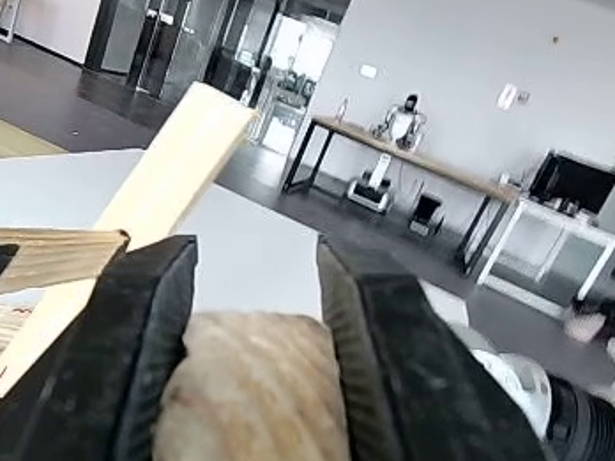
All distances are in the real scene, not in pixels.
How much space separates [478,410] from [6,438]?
0.170 ft

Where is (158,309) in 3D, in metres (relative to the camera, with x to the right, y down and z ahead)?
(-0.020, 0.011, 0.071)

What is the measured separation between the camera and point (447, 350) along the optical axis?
6.7 centimetres

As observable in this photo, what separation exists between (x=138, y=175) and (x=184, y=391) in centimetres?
20.7

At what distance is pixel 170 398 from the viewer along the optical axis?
70 mm

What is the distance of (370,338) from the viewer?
68 millimetres

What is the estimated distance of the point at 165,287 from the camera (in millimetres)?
75

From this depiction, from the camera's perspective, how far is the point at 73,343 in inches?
2.51

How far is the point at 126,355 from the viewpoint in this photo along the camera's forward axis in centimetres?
6.3

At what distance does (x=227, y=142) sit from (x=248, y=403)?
0.195m

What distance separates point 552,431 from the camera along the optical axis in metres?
0.306

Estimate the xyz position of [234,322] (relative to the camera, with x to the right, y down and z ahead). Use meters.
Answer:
(-0.011, 0.014, 0.081)

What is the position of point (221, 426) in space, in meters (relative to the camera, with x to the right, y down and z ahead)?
(-0.011, 0.026, 0.069)

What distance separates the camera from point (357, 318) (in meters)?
0.072

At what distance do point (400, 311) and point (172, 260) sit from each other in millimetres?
34

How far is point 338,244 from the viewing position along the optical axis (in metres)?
0.089
